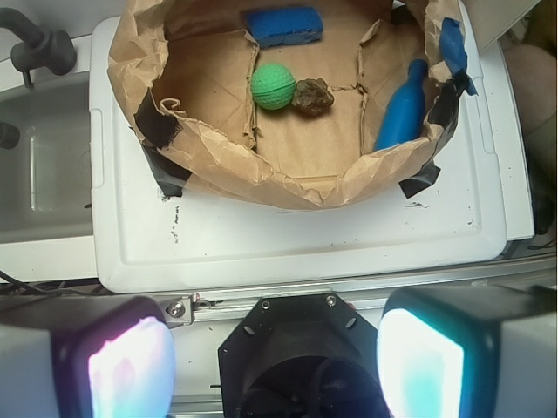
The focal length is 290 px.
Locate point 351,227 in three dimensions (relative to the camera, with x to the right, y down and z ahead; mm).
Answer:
(83, 14, 276)

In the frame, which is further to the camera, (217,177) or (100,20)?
(100,20)

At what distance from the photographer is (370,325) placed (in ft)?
0.86

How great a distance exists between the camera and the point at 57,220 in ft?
1.10

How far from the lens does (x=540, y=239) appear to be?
271 millimetres

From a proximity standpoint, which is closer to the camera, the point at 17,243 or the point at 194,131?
the point at 194,131

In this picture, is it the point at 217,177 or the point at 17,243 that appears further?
the point at 17,243

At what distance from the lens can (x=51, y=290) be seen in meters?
0.31

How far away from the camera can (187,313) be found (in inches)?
10.70

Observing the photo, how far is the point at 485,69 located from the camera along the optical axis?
0.913 ft

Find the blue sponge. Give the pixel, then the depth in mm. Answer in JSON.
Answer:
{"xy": [282, 26], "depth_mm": 269}

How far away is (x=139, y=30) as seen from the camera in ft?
0.60

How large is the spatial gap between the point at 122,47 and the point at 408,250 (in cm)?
29.0

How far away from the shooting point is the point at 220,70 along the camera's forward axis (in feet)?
0.93

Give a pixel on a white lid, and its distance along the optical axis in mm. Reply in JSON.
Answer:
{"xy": [288, 244], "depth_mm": 278}

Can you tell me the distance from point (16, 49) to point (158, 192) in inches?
8.34

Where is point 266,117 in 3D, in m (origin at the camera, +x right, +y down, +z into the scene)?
(0.001, -0.092, 0.279)

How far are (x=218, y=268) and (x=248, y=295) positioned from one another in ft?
0.13

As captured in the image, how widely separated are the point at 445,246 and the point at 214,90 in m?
0.27
